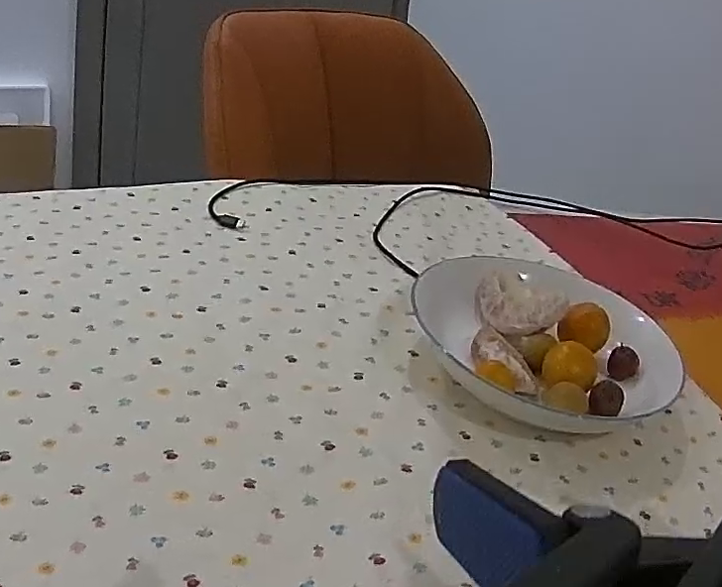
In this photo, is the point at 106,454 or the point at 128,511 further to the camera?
the point at 106,454

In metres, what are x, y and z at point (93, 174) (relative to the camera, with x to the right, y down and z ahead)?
(-0.682, -0.313, 1.805)

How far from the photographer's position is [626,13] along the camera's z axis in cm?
123.3

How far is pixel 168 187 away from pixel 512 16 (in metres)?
1.125

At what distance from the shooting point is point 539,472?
16.66 inches

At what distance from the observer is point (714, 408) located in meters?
0.520

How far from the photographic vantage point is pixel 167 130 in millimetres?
1833

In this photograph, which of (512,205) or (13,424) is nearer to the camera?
(13,424)

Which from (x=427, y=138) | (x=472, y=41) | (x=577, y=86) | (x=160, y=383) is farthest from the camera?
(x=472, y=41)

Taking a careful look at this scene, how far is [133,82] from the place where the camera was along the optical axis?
5.712 feet

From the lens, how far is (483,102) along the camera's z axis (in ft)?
5.514

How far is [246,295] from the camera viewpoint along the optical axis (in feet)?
1.768

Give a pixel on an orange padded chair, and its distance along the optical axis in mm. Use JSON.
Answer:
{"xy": [342, 106], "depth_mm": 944}

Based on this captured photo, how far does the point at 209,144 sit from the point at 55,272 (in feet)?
0.931

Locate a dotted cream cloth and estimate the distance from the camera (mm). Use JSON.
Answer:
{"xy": [102, 342], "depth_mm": 454}

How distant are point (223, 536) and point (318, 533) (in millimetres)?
47

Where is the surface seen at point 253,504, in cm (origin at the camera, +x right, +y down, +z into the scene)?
(-5.1, 10.5, 35.8)

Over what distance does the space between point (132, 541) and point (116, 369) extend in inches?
5.52

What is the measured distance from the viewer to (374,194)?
30.18 inches
